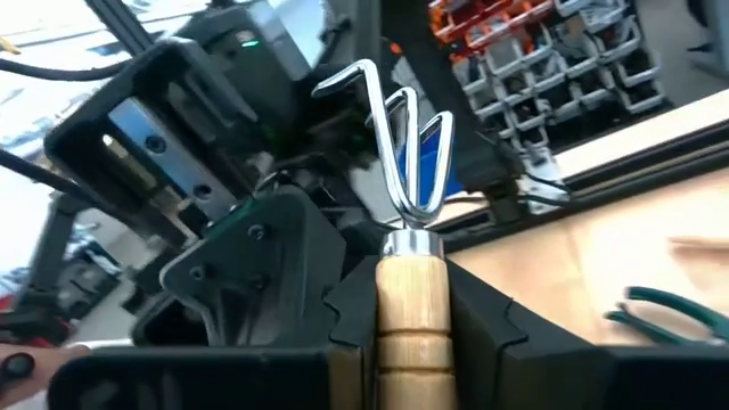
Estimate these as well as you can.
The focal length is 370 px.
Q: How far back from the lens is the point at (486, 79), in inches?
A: The point at (486, 79) sits about 78.5 inches away.
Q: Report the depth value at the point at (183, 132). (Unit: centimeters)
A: The camera is 12.3 centimeters from the point at (183, 132).
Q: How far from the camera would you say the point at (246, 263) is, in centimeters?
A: The depth is 12.0 centimeters.
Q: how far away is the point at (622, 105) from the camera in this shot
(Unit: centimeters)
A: 177.7 centimeters from the camera.
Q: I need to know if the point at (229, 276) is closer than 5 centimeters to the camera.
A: Nope.
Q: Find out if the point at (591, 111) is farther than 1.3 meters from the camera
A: Yep.
